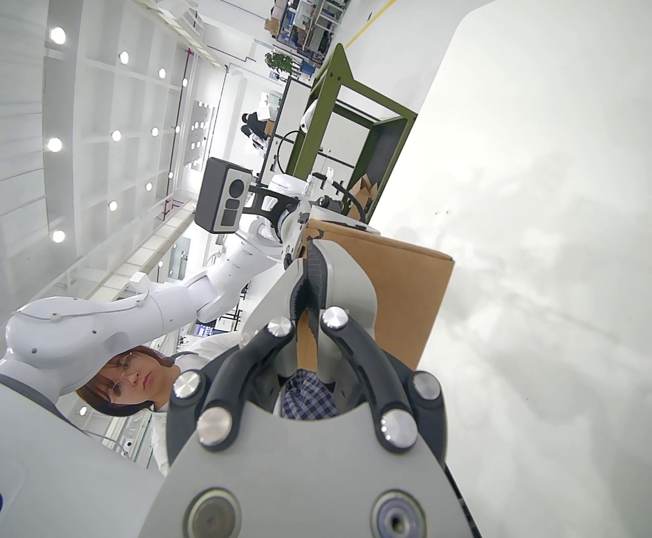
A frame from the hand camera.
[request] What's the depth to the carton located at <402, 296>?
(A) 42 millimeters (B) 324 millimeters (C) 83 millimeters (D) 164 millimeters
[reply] D
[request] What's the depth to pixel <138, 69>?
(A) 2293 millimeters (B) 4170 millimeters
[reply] B
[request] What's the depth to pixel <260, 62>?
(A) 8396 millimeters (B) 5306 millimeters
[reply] B
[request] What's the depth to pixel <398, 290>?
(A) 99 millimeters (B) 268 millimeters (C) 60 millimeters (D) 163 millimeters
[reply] D
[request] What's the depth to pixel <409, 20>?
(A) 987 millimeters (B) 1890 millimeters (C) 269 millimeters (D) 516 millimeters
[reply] B
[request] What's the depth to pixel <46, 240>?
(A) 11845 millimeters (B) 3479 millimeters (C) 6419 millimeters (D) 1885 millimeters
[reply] B
